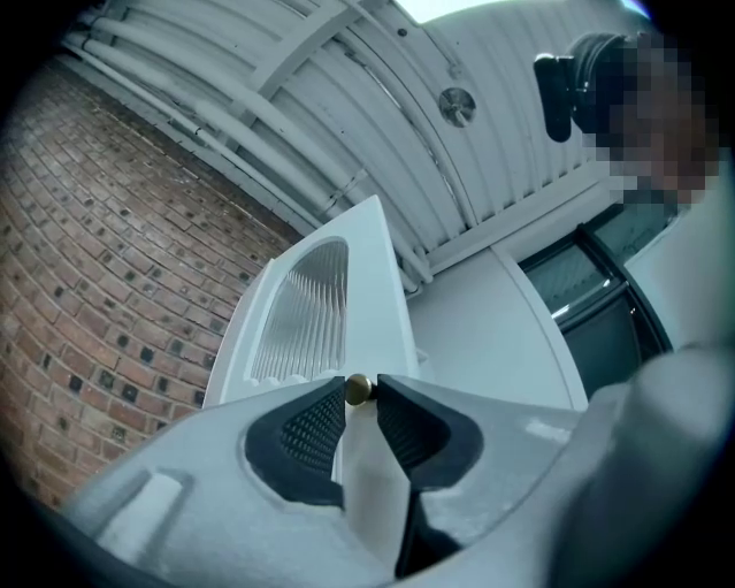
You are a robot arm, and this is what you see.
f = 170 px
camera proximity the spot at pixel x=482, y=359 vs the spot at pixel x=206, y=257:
The spot at pixel x=206, y=257.
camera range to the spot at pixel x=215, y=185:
629 mm.
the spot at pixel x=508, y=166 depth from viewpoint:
998 mm.
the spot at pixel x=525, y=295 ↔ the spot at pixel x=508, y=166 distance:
1057 mm.
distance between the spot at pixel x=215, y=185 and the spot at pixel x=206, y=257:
459 mm.
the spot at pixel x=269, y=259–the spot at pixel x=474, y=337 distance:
1439 mm.
